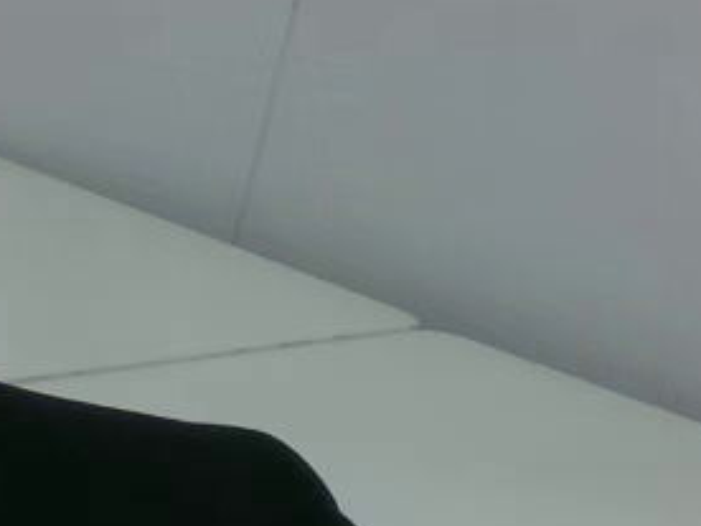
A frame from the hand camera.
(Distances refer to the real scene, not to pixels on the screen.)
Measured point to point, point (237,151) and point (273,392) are 36.4 centimeters apart.
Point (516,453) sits 72.6 centimeters from the camera.
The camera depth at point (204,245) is 101.9 centimeters.
